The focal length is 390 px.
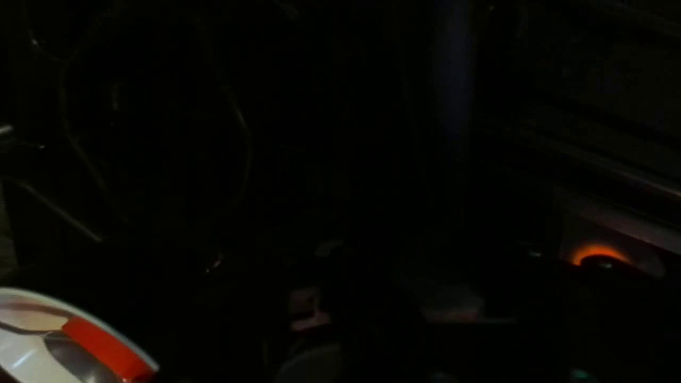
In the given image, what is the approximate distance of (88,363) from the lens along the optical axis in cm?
21.2

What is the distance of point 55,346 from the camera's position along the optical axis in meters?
0.212

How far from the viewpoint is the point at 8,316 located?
0.194 meters

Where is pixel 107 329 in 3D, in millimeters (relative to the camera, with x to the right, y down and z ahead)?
(-102, 59, 168)

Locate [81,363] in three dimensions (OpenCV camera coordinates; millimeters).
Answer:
(-143, 93, 214)

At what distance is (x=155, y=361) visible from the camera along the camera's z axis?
17.6cm

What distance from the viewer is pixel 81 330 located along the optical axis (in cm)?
19.2

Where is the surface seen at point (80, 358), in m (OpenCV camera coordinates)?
(-0.143, 0.090, 0.212)

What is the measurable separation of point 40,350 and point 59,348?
0.53 inches

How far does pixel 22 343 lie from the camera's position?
211mm

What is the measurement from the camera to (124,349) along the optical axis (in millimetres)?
186

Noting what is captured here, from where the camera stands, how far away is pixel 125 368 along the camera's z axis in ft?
0.624

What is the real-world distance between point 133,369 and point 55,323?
0.051m

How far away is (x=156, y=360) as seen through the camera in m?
0.177
